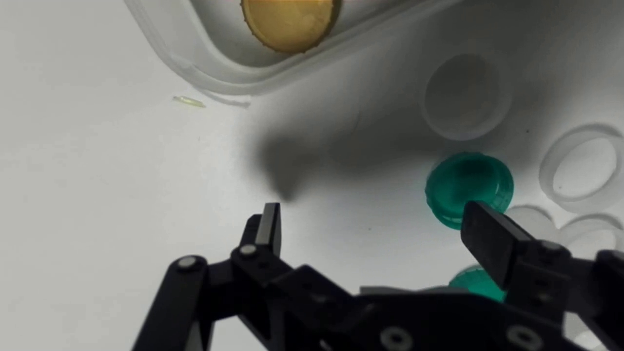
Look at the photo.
1. Could you figure out which of the spot at pixel (x=554, y=149) and the spot at pixel (x=55, y=336) is farther away?
[A] the spot at pixel (x=55, y=336)
[B] the spot at pixel (x=554, y=149)
A
2. What depth does the camera see the green cap @ (x=458, y=181) at?
[A] 16.9 centimetres
[B] 8.5 centimetres
A
3. farther from camera: the spot at pixel (x=415, y=20) or the spot at pixel (x=33, y=246)?
[A] the spot at pixel (x=415, y=20)
[B] the spot at pixel (x=33, y=246)
B
4. Now find how far the green cap @ (x=458, y=181) is from the spot at pixel (x=33, y=246).
[A] 23.4 centimetres
[B] 44.2 centimetres
[C] 12.3 centimetres
A
5. The spot at pixel (x=415, y=130): less than 30 centimetres from camera?
[A] No
[B] Yes
B
6. How far from the spot at pixel (x=415, y=20) is the spot at pixel (x=415, y=130)?
[A] 18.9 centimetres
[B] 4.9 centimetres
[C] 9.6 centimetres
B
7. What is the depth value of the spot at pixel (x=337, y=184)?
[A] 3.6 centimetres
[B] 17.3 centimetres
[C] 7.9 centimetres
[D] 1.7 centimetres
B
